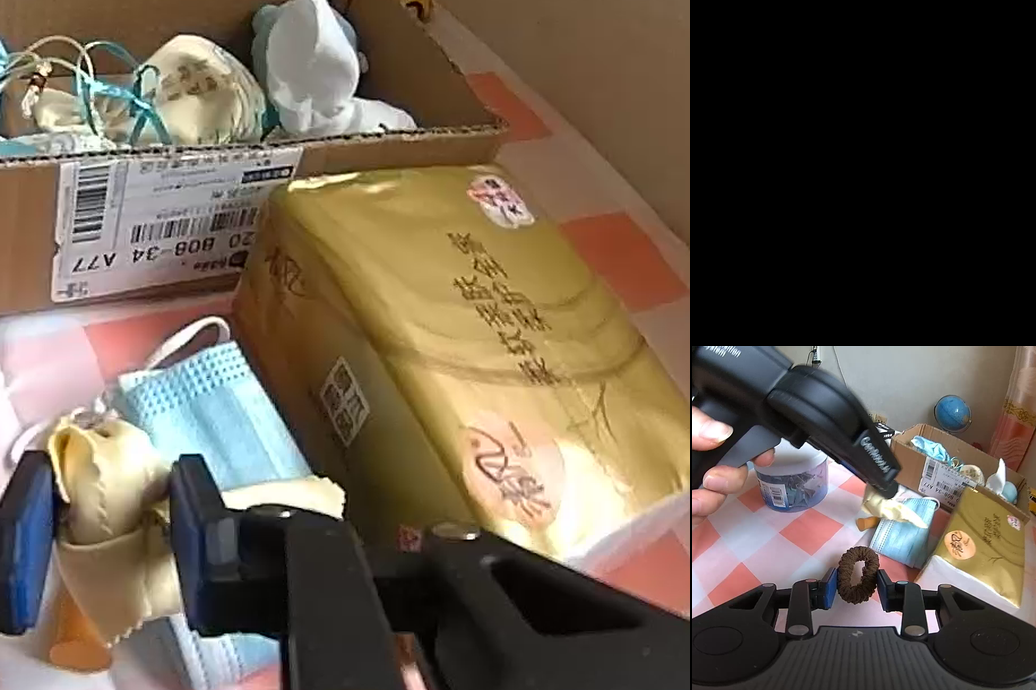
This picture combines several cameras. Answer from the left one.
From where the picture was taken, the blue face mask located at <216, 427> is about 214 mm away.
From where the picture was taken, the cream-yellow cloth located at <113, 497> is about 145 mm away.
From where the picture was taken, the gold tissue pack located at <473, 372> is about 218 mm away.
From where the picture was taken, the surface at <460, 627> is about 87 mm away.
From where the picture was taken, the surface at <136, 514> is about 148 mm away.
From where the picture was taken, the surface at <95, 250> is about 243 mm away.
